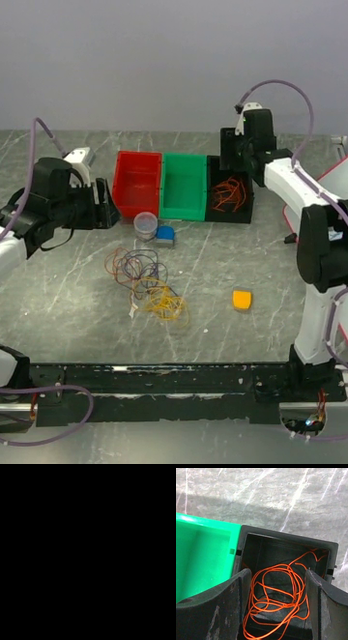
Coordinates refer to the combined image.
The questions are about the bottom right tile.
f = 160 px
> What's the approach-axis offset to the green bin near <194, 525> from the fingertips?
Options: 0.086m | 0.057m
0.086m
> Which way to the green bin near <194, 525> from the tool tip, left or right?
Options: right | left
left
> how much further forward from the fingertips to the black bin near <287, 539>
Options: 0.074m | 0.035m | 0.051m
0.051m
